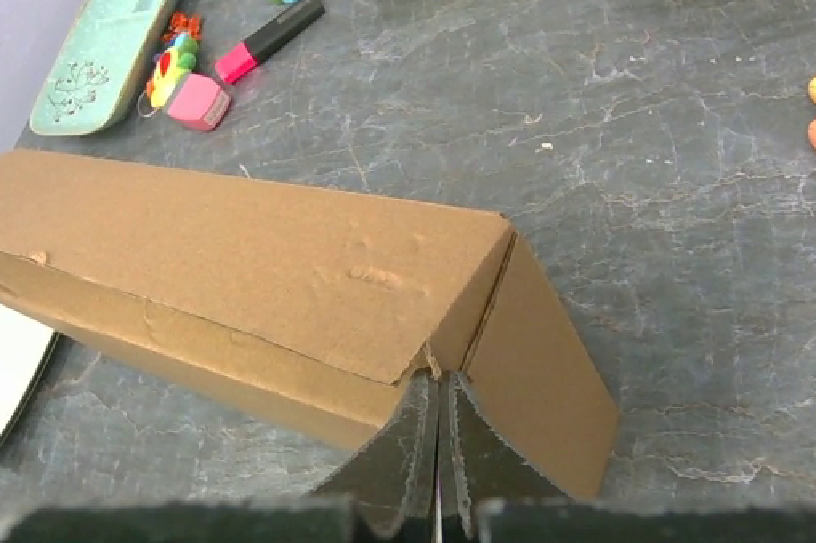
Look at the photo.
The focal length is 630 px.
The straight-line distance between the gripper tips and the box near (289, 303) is 4.4 cm.
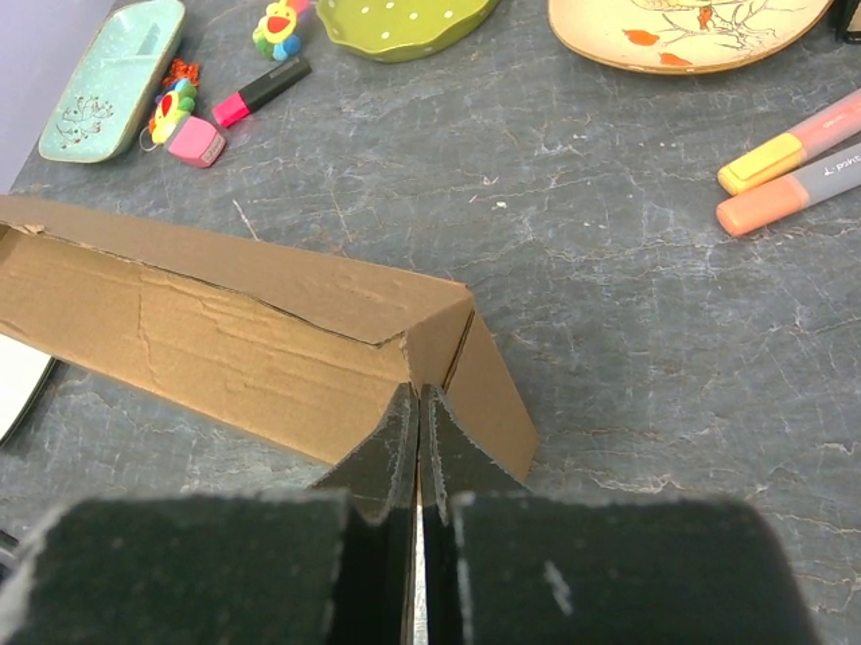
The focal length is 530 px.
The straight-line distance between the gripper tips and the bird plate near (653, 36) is 36.8 cm.
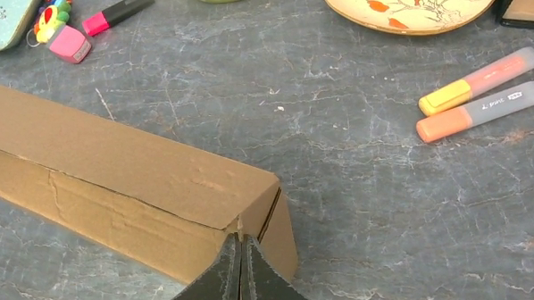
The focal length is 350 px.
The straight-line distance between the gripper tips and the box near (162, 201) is 4.3 cm.
